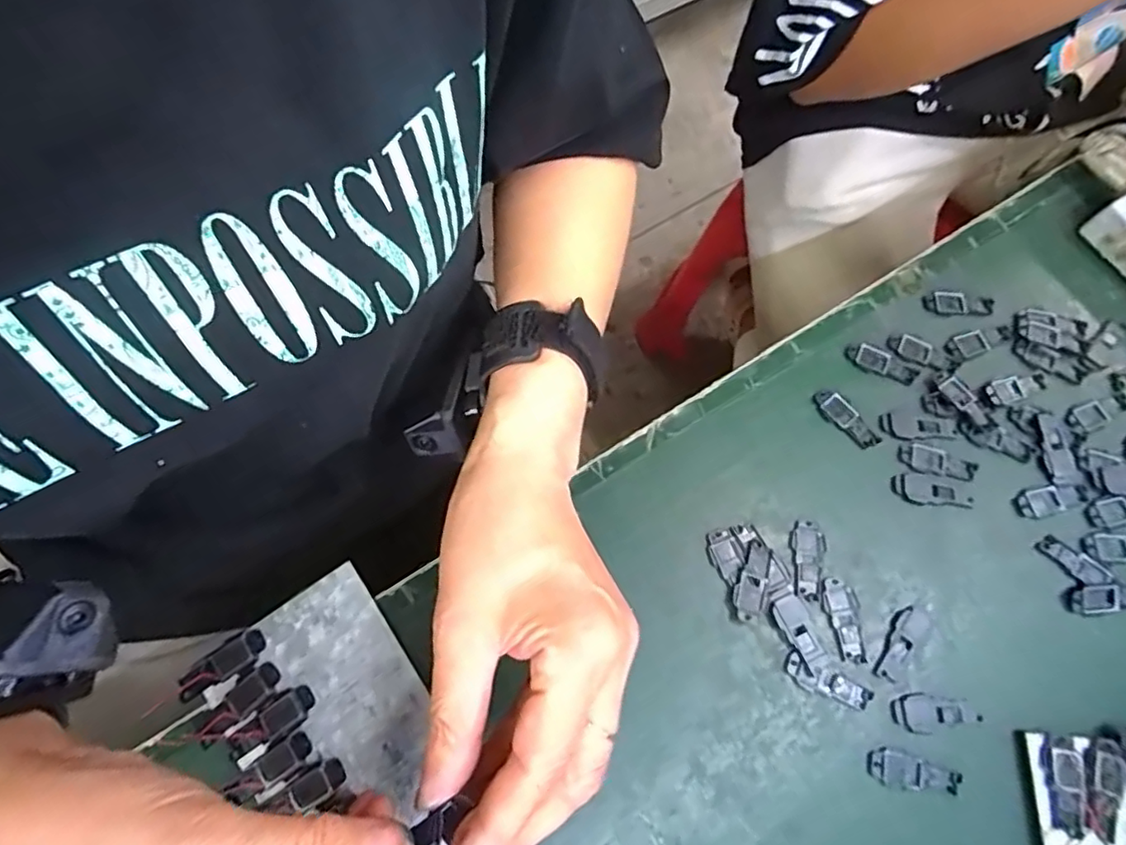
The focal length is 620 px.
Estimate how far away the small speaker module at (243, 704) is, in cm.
27.2
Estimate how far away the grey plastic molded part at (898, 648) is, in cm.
29.9
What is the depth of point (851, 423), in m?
0.336
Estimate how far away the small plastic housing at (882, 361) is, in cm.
35.2
